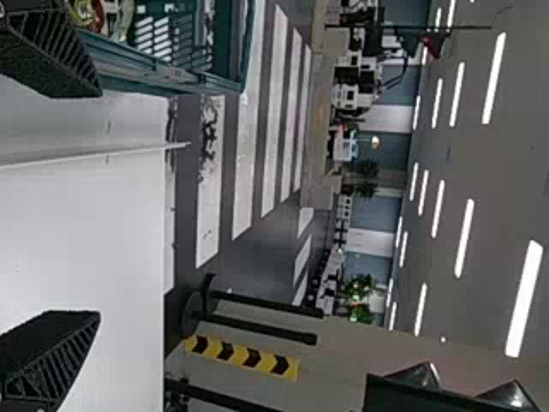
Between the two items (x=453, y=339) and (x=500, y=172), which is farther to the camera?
(x=453, y=339)

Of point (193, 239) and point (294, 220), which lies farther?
point (294, 220)

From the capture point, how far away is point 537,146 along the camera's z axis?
4.017 metres

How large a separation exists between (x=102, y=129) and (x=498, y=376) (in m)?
2.948

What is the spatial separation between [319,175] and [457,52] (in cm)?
431.8

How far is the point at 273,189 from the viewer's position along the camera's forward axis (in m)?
4.634

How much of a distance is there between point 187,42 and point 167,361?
2304mm

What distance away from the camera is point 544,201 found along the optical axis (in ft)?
12.142

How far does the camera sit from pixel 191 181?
2.369m

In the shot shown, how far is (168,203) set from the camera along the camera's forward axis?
2116 millimetres

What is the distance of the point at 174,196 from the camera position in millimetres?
2171

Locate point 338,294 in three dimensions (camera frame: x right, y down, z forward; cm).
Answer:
(178.1, 249.9, 1072.9)

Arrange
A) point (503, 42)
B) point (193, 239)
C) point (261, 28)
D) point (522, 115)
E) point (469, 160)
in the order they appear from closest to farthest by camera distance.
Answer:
point (193, 239), point (261, 28), point (522, 115), point (503, 42), point (469, 160)

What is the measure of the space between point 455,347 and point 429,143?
8585 millimetres

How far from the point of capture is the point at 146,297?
57.7 cm

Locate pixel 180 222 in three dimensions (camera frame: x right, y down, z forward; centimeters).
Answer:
(-59.0, 10.2, 229.4)

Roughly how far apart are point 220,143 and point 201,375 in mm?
1673

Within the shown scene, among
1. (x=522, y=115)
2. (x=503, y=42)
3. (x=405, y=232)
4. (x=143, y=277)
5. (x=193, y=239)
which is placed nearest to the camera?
(x=143, y=277)

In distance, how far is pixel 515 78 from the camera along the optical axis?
4880 mm

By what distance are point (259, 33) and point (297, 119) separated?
7.464 ft

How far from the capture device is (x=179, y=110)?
210.8 centimetres

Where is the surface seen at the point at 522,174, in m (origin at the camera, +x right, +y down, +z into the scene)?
(2.693, -0.349, 4.304)

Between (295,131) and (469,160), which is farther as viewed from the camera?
(469,160)
